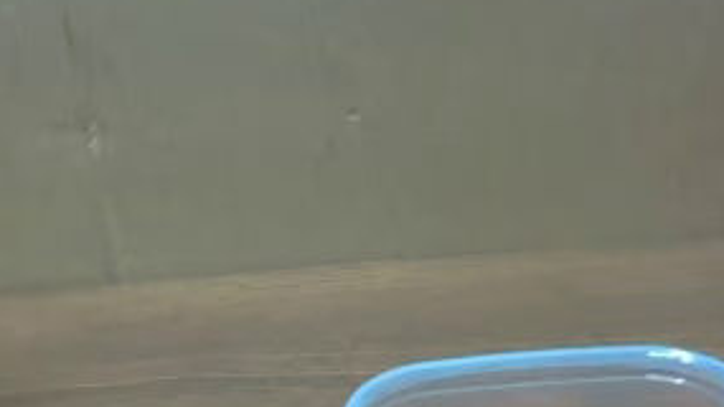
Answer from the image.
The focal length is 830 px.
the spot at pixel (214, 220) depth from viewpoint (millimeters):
620
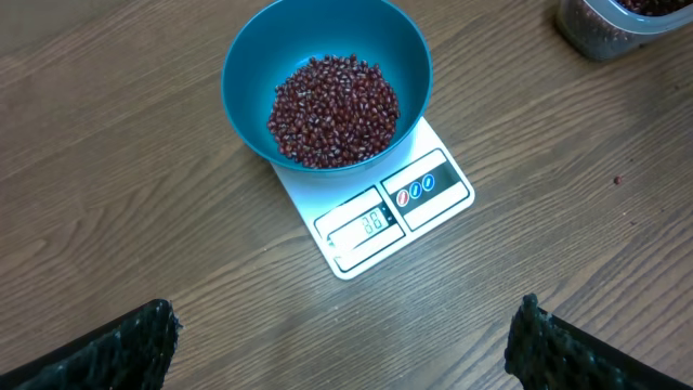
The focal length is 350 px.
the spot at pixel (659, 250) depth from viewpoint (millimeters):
321
